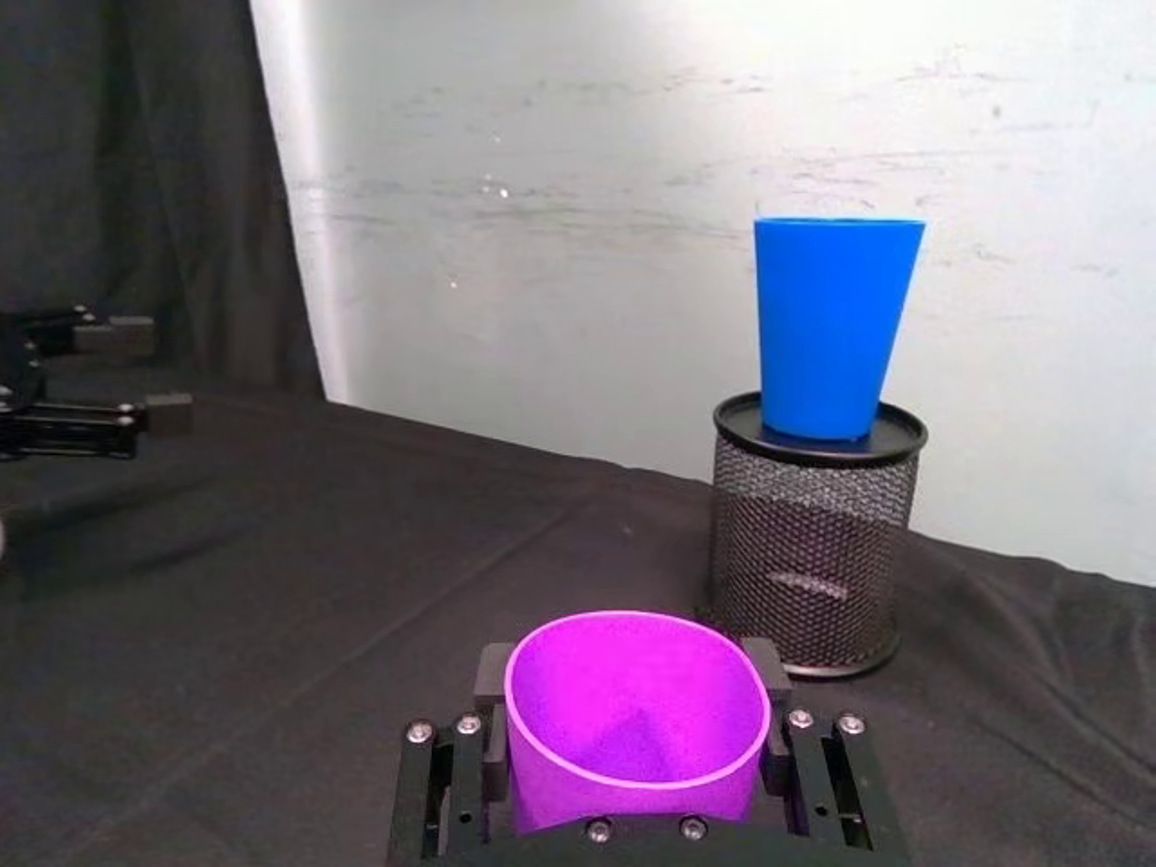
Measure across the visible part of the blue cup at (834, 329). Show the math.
Real span ≈ 4.9 cm
Edges: (761, 329), (896, 329)
Span in the image = 896 − 761 = 135 px
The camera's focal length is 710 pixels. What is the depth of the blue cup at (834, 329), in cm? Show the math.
Depth = focal length × real span / span in the image = 710 × 4.9 / 135 = 25.8 cm
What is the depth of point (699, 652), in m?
0.159
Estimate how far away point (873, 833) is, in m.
0.115
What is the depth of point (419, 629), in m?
0.316
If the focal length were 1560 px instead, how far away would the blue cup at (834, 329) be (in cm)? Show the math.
Depth = focal length × real span / span in the image = 1560 × 4.9 / 135 = 56.6 cm
